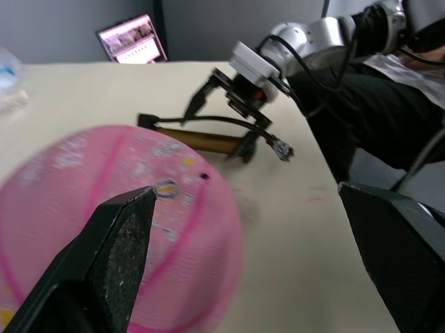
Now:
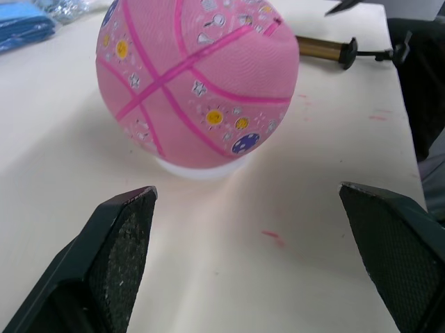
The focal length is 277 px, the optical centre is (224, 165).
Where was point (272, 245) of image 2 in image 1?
out of view
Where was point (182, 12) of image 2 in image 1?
hidden
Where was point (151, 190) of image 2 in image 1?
on the gripper
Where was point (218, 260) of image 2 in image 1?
out of view
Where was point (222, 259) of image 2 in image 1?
out of view
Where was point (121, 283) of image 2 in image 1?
on the gripper
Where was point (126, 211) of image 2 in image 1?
on the gripper
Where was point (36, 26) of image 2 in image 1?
out of view
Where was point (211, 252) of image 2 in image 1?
out of view
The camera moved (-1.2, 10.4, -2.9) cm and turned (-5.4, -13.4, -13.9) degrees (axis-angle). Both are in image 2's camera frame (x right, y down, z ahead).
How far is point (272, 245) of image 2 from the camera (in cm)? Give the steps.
Same point in image 1: out of view, so can't triangulate
Estimated depth ≈ 20.5 cm
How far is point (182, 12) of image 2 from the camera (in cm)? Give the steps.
Same point in image 1: hidden, so can't triangulate
Estimated depth ≈ 13.4 cm
